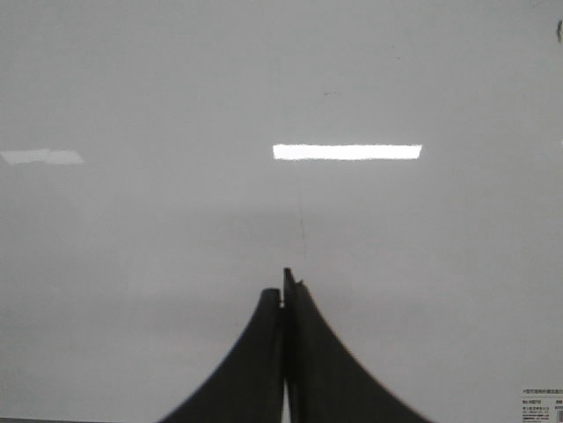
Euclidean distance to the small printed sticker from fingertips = 0.298 m.
